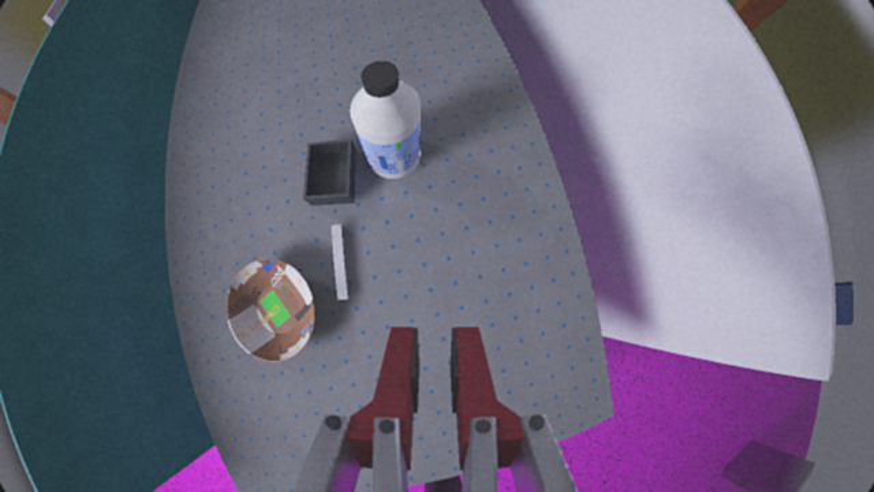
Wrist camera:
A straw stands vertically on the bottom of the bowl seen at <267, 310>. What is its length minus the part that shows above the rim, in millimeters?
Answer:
Approx. 28 millimetres.
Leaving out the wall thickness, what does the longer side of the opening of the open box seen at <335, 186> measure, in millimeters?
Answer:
Approx. 64 millimetres.
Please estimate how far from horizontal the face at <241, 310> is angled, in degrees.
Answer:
Approx. 43 degrees.
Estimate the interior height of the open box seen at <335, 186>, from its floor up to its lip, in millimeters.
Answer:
Approx. 28 millimetres.
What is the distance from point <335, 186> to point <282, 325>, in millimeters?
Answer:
Approx. 182 millimetres.
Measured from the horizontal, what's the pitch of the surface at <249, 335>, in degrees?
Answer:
Approx. 44 degrees.
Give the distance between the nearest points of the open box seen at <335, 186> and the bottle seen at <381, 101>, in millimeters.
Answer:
Approx. 16 millimetres.
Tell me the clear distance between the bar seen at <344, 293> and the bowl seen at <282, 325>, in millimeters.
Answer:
Approx. 30 millimetres.
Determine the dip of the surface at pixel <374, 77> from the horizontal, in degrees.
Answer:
Approx. 0 degrees.
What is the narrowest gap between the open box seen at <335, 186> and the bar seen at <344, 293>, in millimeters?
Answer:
Approx. 28 millimetres.
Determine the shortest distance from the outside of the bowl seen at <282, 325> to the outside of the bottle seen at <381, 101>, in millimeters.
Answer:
Approx. 147 millimetres.
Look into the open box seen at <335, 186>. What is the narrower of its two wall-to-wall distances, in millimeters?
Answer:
Approx. 48 millimetres.
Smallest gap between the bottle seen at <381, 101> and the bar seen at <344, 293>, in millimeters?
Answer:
Approx. 76 millimetres.
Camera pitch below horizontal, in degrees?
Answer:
Approx. 82 degrees.
